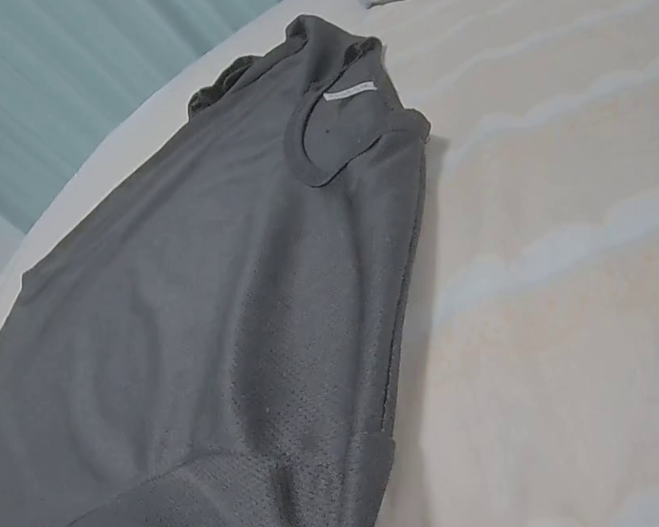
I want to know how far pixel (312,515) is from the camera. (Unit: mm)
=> Approximately 98 millimeters.
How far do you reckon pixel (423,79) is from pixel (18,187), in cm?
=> Approximately 263.7 centimeters.
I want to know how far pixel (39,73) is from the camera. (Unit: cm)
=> I'd estimate 166.3 centimeters.
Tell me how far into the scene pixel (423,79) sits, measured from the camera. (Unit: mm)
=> About 242 millimeters.
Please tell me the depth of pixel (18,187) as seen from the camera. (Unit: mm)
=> 2111 millimeters or so.
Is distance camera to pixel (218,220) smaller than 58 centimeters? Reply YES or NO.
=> YES
